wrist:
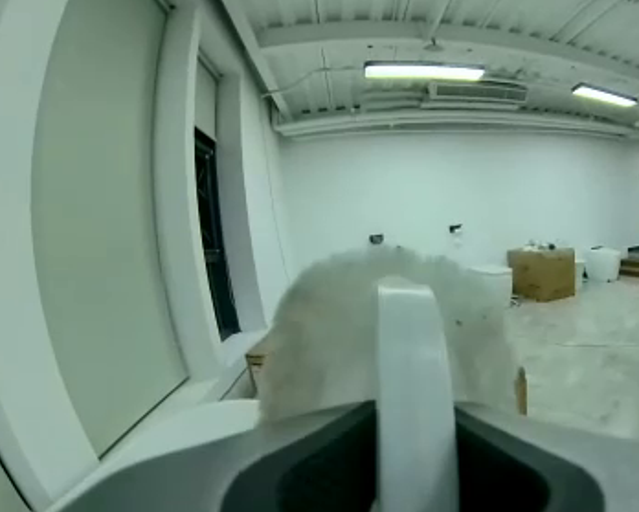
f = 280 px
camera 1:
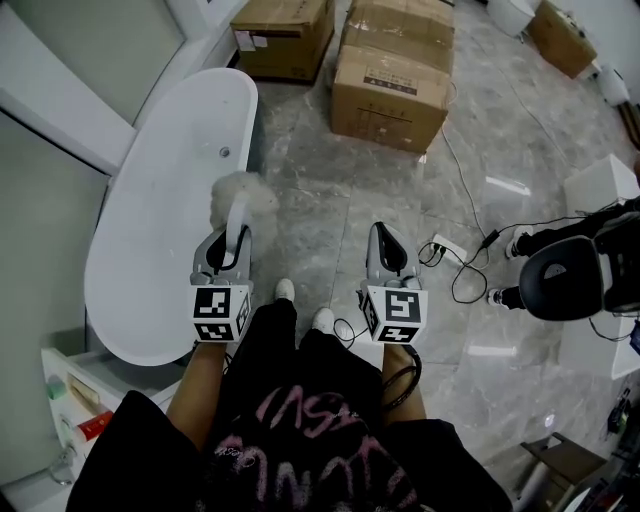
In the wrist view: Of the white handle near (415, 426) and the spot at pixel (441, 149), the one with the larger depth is the spot at pixel (441, 149).
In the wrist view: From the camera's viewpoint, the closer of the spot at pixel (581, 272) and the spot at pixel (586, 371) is the spot at pixel (586, 371).
